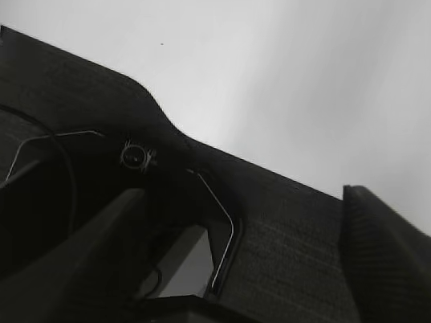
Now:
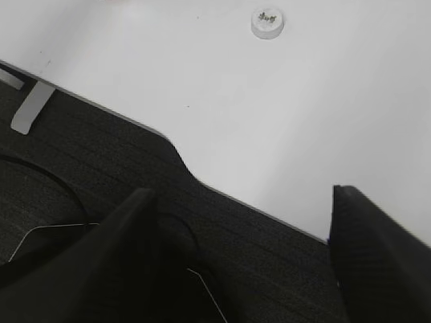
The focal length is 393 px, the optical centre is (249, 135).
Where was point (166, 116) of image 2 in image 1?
[142, 61]
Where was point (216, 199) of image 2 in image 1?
hidden
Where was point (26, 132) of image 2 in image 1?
[0, 36]
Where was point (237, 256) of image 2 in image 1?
hidden
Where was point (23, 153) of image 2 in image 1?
[3, 59]
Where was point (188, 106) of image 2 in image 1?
[166, 47]
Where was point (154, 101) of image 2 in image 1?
[125, 42]
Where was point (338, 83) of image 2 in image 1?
[346, 9]
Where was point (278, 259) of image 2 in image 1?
hidden
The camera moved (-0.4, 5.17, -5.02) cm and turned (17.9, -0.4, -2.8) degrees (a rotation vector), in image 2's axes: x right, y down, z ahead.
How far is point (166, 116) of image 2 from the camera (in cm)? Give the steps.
In image 1: (142, 61)
Lens distortion: small
With the camera's turn undone = (142, 61) rotated by (-17.9, 0.4, 2.8) degrees = (147, 180)
Parallax in y = 180 - 116 = 64 px
Pixels from centre = 180 - 135 = 45 px
Depth = (focal length · move down - pixels from centre · move ahead) / parallax = (393 · 5.17 - 45 · (-5.02)) / 64 = (2031.81 - (-225.9)) / 64 = 2257.71 / 64 = 35.3 cm
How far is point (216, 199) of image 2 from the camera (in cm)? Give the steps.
In image 1: hidden, so can't triangulate
Estimated depth ≈ 106.7 cm
